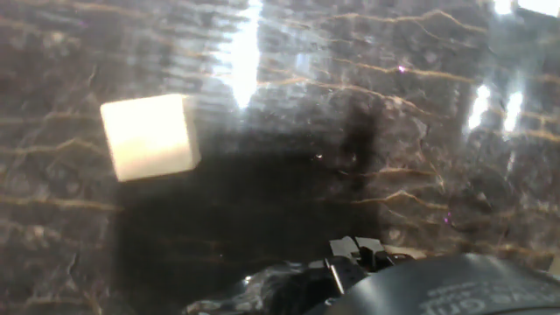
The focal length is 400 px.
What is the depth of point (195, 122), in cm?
30.3
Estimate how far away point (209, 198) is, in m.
0.313
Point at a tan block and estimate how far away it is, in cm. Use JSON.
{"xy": [150, 132], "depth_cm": 25.4}
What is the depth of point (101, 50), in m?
0.288
